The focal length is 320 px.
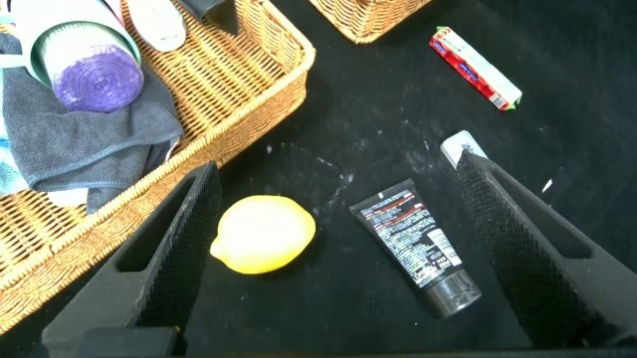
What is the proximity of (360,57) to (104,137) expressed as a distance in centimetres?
29.3

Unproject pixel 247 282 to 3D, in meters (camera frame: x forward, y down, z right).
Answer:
(0.293, 0.096, -0.059)

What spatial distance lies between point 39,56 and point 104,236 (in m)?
0.146

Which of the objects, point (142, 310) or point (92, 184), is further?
point (92, 184)

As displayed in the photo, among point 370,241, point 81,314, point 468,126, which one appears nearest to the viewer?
point 81,314

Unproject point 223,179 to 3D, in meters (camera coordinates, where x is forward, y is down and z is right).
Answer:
(0.323, 0.002, -0.089)

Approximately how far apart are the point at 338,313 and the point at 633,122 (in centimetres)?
46.0

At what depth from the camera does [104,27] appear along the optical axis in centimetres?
25.2

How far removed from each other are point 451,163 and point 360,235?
0.137 m

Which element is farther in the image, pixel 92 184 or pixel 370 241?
pixel 370 241

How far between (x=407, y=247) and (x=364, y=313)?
0.074 metres

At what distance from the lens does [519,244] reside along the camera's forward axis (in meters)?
0.088

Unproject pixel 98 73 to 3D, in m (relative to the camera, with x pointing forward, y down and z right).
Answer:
(0.246, -0.081, -0.165)

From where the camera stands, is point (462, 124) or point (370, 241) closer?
point (370, 241)

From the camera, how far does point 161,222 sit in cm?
8.5

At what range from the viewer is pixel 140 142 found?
0.266 m

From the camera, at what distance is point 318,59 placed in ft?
1.276

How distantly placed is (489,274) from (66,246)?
1.222 ft

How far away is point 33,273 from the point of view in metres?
0.226

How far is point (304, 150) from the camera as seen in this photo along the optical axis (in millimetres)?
345

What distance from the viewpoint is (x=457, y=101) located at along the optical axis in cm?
39.4

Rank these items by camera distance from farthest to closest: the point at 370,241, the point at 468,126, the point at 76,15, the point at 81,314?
the point at 468,126 > the point at 370,241 > the point at 76,15 > the point at 81,314

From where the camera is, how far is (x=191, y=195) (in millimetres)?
93
